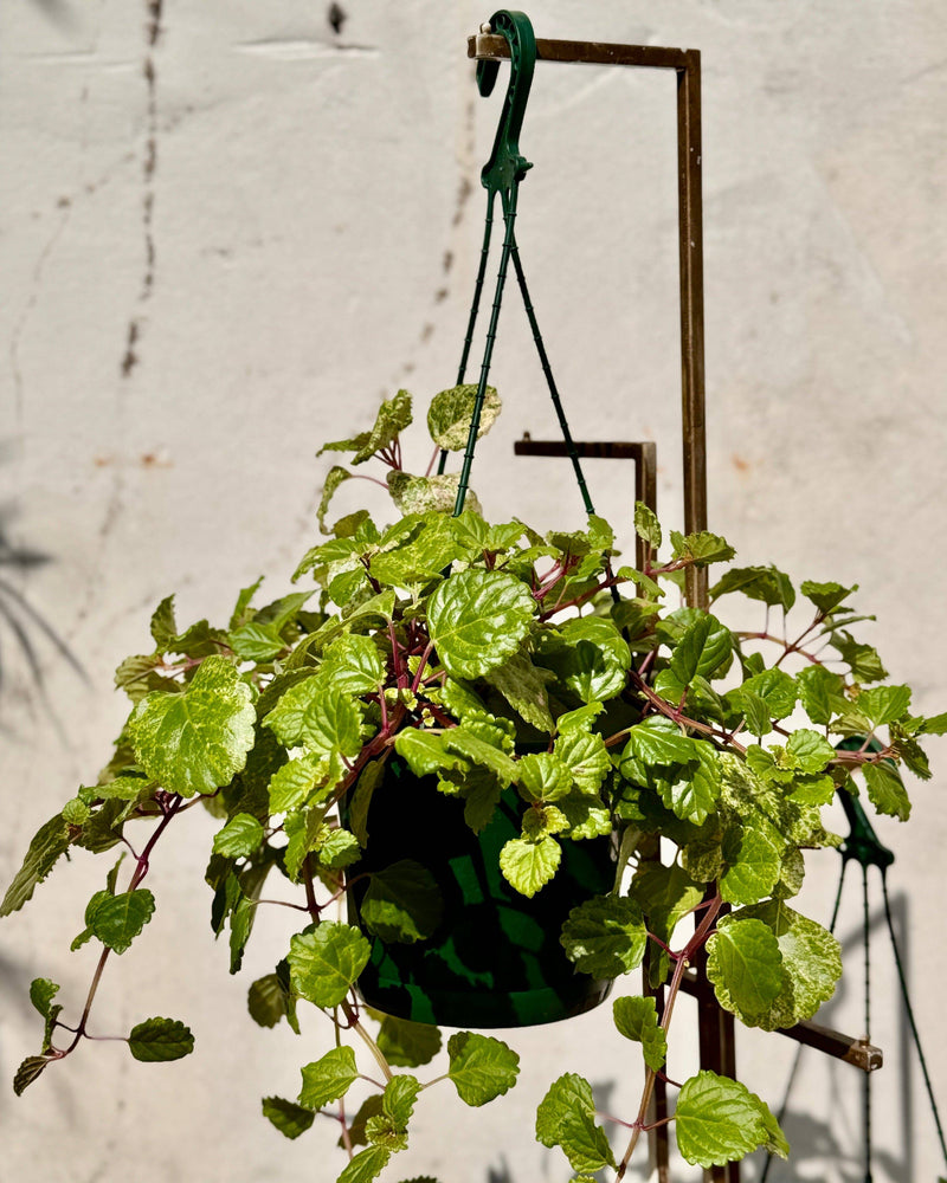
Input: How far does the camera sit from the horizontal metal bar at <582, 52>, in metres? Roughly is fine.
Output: About 1.3 metres.
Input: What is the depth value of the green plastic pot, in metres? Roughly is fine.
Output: About 1.2 metres.
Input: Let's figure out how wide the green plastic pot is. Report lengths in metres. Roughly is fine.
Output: About 0.2 metres.
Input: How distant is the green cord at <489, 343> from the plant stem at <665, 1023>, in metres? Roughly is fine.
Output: About 0.5 metres.
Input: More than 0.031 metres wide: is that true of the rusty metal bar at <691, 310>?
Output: Nope.
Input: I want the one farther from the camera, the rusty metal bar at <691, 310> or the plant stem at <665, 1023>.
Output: The rusty metal bar.
